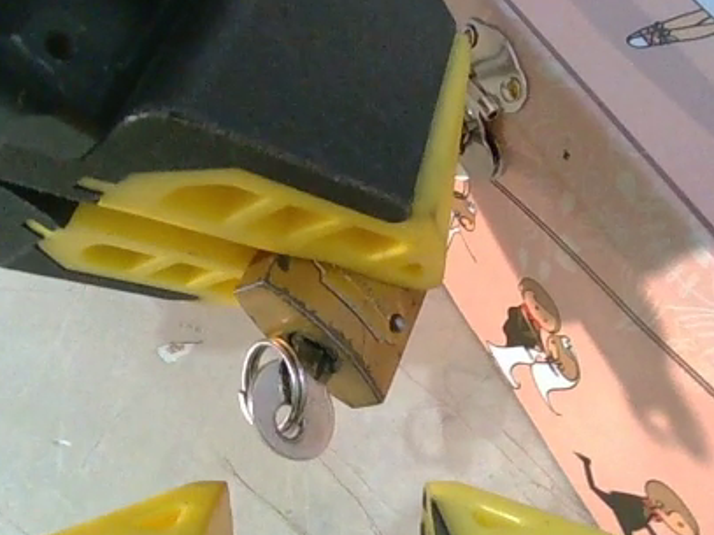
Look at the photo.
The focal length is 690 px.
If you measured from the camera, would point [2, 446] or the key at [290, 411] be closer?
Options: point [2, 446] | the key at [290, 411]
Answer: the key at [290, 411]
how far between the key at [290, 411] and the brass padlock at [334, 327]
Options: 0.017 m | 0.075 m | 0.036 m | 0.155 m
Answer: 0.017 m
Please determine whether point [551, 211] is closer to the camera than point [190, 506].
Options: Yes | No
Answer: No
